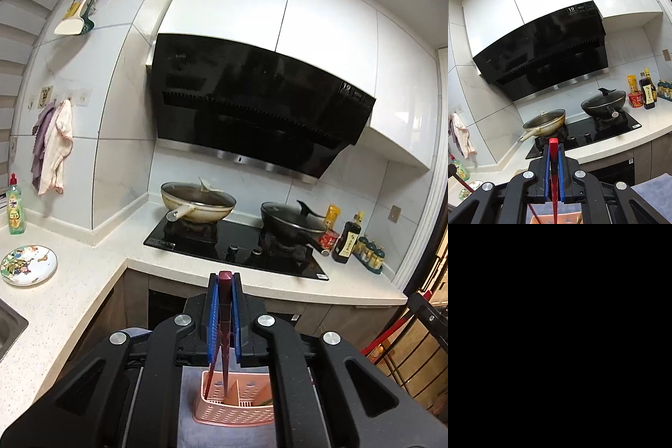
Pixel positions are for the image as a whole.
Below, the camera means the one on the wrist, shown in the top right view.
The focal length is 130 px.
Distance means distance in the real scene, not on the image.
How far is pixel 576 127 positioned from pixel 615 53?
733 millimetres

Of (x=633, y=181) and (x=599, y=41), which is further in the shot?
(x=599, y=41)

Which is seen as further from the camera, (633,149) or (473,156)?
(473,156)

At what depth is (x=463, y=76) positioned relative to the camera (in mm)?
663

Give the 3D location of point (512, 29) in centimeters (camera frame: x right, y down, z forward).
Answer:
(-29.2, -52.3, 68.2)

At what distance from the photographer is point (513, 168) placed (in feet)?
2.42

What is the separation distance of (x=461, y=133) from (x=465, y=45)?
0.65 m

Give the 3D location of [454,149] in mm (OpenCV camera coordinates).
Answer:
(-848, 296, 792)

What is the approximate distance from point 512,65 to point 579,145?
673 mm

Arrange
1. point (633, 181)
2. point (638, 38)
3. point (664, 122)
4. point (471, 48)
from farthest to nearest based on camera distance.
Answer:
point (638, 38), point (471, 48), point (633, 181), point (664, 122)

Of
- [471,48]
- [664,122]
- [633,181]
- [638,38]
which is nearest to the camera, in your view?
[664,122]

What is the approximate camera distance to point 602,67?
3.226 ft

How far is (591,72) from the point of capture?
1016mm

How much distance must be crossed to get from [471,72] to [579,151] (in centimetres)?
87.5

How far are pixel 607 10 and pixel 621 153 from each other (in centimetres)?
82.7

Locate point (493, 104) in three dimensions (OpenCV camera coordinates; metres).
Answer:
(-0.502, -0.057, 0.920)

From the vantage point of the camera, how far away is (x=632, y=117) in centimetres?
81.7

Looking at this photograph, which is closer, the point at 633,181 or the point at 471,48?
the point at 633,181

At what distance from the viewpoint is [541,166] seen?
0.09 meters

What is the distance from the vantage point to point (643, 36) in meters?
0.91

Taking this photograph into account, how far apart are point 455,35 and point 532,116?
1010 millimetres

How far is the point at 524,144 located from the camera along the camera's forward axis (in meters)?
1.08

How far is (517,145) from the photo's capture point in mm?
1034
